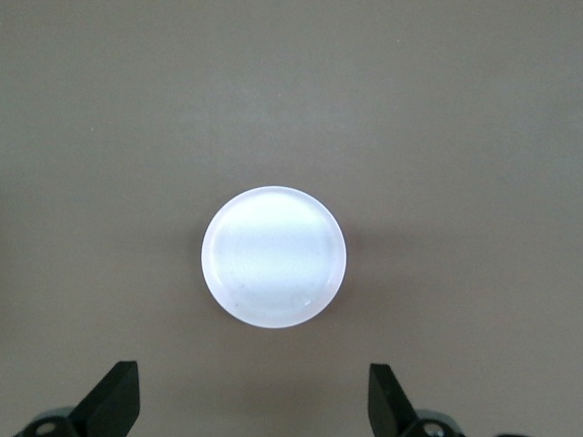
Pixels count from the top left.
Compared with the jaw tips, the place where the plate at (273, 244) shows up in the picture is higher.
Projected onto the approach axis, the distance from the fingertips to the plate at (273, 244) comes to 35.8 cm.
